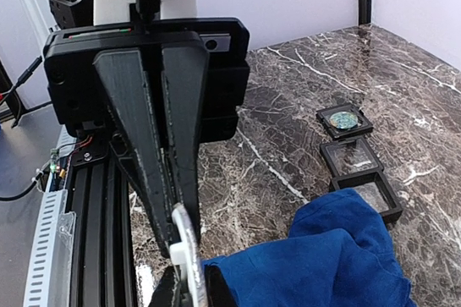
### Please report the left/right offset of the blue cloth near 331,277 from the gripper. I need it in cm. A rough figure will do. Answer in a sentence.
The lateral shift required before the jaws line up with the blue cloth near 331,277 is 10 cm to the right.

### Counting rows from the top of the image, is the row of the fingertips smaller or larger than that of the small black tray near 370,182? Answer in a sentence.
The row number is larger for the fingertips.

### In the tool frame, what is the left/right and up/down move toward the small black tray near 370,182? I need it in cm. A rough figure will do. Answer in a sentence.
To center the small black tray near 370,182 on the tool axis, the gripper moves 22 cm to the right and 10 cm down.

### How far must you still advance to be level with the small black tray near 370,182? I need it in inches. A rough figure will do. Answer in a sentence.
Ignoring sideways offset, the small black tray near 370,182 is ahead of the fingertips along the gripper's axis by 7 in.

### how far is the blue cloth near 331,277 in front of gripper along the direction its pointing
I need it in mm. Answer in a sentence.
The fingertips would come level with the blue cloth near 331,277 after a forward move of 55 mm.

